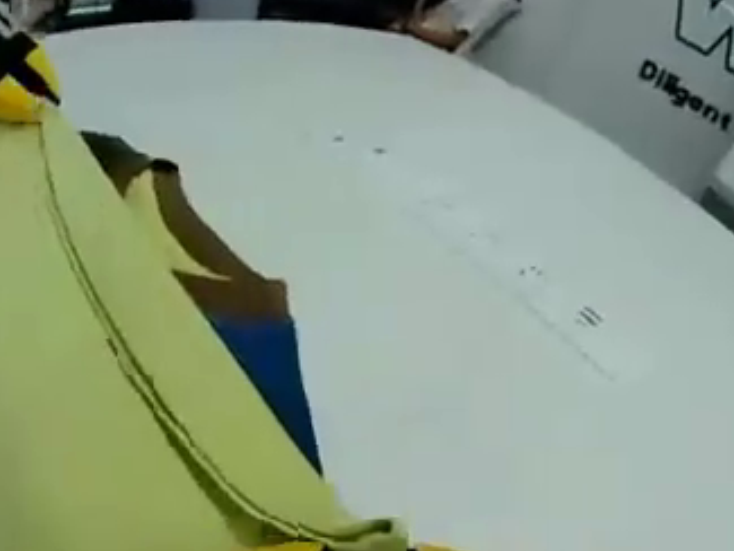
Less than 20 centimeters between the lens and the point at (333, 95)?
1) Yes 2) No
2
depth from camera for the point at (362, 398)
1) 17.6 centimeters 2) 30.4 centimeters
1
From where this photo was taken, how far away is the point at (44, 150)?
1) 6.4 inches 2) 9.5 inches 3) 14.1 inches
2
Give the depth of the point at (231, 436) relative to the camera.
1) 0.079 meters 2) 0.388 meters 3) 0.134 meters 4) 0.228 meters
3
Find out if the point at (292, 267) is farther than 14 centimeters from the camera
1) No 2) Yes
2
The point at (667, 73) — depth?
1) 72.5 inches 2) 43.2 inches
1
